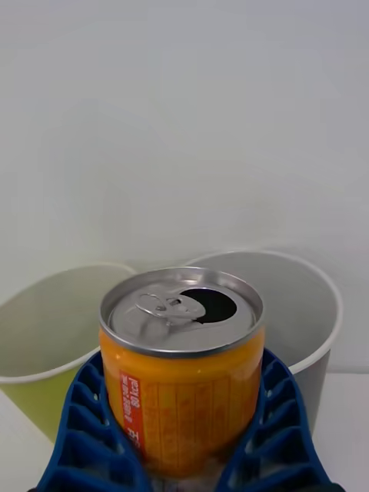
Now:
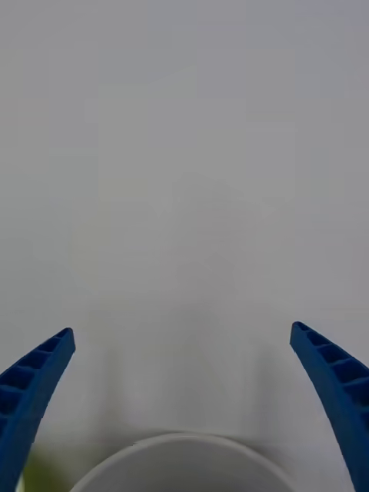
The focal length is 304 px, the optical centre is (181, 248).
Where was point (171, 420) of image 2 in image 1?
[221, 242]
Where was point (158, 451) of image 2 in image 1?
[215, 261]
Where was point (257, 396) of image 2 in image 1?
[274, 216]
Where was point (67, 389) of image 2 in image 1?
[156, 229]
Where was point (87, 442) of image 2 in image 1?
[171, 266]
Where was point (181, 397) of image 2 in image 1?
[225, 224]
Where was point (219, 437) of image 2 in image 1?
[253, 249]
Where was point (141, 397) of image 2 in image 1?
[201, 227]
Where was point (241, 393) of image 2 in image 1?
[263, 216]
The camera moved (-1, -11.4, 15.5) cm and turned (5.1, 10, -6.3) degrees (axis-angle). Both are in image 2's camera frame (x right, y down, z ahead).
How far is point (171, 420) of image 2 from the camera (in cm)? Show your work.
In image 1: (221, 242)
Lens distortion: small
Corrected for the turn = (221, 242) rotated by (-5.1, -10, 6.3) degrees = (167, 271)
Disparity in y = 271 - 420 = -149 px
Pixels from centre = 271 - 248 = 23 px
Depth = (focal length * move down - pixels from centre * move ahead) / disparity = (304 * (-11.4) - 23 * 15.5) / (-149) = (-3465.6 - 356.5) / (-149) = -3822.1 / (-149) = 25.7 cm
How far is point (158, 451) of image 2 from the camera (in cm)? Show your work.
In image 1: (215, 261)
Lens distortion: too large to triangulate
Estimated depth: about 24.8 cm
